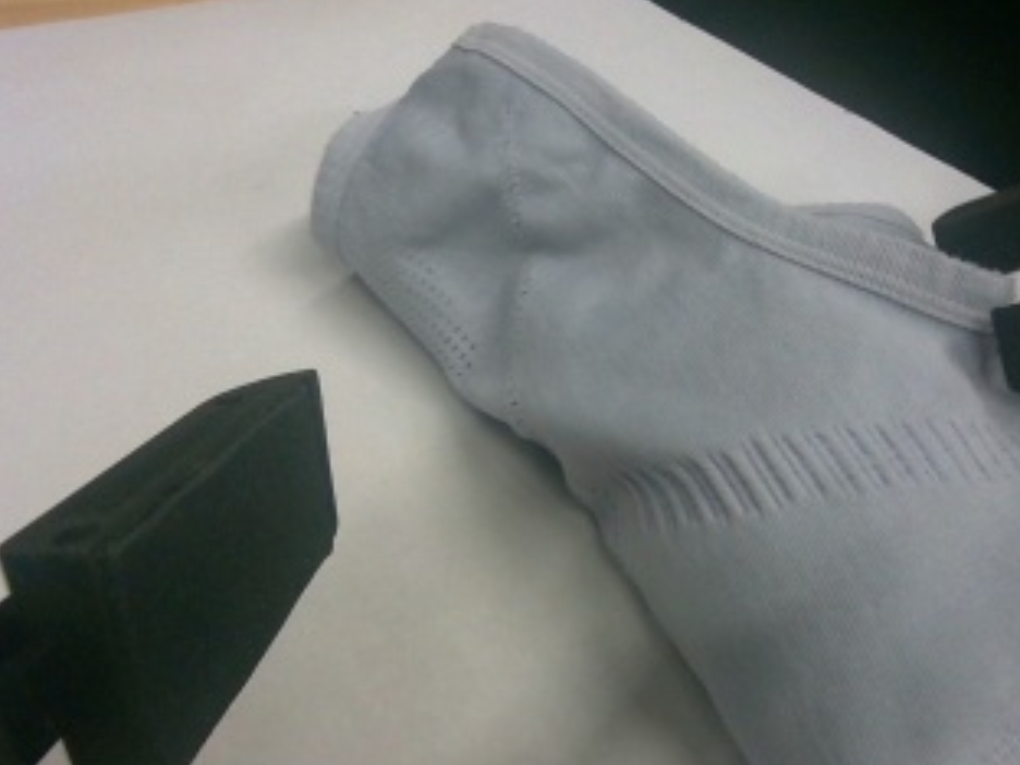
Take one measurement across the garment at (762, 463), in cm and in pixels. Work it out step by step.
Actual span ≈ 11.5 cm
Opposite edges: (628, 575), (996, 271)
Apparent span = √((996 - 628)² + (575 - 271)²) = 477 px
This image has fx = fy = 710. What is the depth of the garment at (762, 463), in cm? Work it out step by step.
Distance from the camera = focal length × actual span / apparent span = 710 × 11.5 / 477 = 17.1 cm
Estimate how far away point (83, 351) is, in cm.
20.4
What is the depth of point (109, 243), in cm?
23.4
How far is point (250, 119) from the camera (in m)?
0.295
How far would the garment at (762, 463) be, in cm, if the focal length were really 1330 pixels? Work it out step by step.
Distance from the camera = focal length × actual span / apparent span = 1330 × 11.5 / 477 = 32.1 cm
